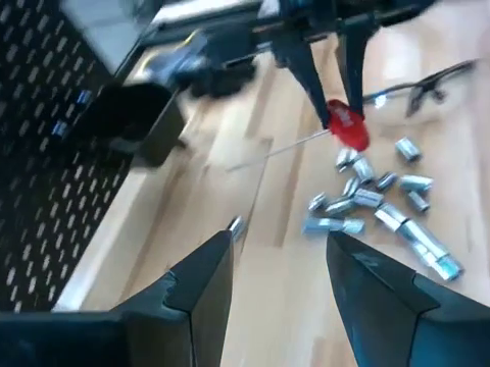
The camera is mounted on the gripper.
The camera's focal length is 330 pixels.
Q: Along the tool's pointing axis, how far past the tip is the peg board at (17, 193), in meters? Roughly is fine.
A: 0.21 m
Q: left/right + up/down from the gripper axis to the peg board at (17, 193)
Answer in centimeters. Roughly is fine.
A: 25 cm left, 6 cm down
